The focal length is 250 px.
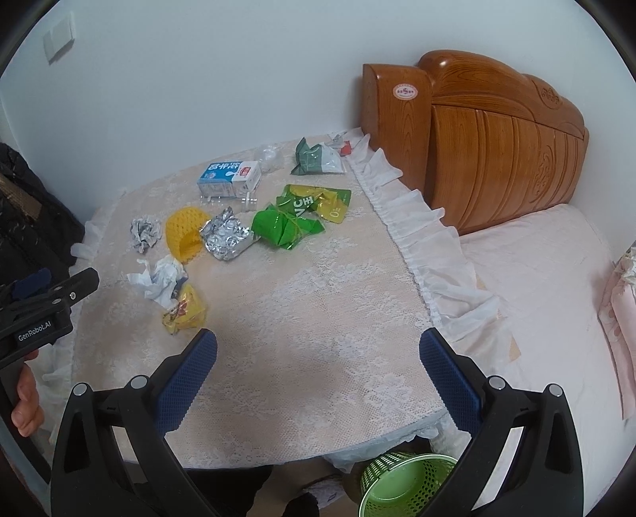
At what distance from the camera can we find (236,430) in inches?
7.92

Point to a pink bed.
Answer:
(556, 298)

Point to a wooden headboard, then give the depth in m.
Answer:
[477,139], 0.465 m

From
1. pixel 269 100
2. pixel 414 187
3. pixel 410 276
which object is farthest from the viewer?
pixel 414 187

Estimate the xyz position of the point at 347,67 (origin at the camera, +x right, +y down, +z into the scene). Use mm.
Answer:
(67, -425, 411)

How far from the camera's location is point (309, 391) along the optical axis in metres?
0.225

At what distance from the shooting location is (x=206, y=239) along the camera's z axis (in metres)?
0.332

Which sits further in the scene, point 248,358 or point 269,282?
point 269,282

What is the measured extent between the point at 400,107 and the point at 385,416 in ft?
1.702

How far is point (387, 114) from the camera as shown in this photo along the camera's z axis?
16.25 inches

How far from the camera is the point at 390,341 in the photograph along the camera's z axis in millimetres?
251

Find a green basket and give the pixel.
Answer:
[405, 483]

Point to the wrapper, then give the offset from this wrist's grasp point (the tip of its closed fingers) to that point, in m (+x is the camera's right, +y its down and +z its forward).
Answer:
(185,309), offset (-0.157, 0.020, 0.128)

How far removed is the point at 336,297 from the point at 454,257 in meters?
0.172

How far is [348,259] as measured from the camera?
32.2 centimetres

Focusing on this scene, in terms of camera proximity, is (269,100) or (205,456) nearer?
(205,456)

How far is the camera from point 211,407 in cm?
21.5

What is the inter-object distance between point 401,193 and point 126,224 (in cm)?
55.4

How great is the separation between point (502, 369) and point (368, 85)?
20.95 inches

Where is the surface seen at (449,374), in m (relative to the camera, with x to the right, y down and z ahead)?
(0.050, 0.042, 0.076)

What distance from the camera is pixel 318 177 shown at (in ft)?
1.424
